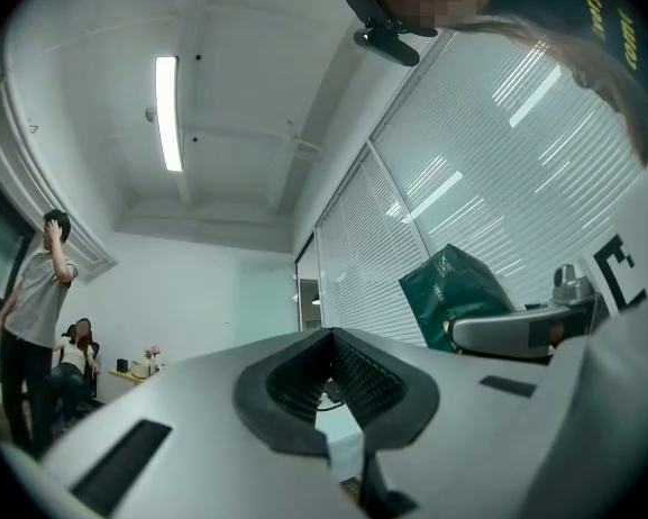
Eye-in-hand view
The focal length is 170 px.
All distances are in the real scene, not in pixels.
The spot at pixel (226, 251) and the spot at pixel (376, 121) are 2404 mm apart.
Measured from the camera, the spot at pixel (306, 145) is 1941 mm away.
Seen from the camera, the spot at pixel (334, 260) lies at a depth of 1428 mm.
